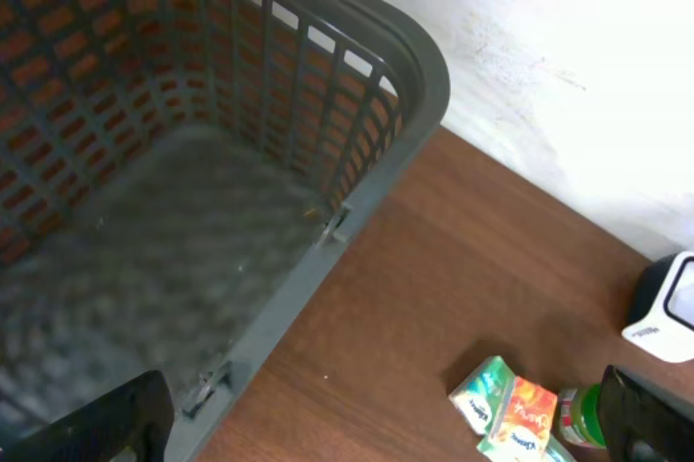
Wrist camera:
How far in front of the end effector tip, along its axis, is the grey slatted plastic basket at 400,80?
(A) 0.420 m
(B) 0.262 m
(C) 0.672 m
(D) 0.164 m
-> B
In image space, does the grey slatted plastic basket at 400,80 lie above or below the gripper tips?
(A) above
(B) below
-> A
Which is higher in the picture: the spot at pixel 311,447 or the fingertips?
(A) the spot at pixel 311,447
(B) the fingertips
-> B
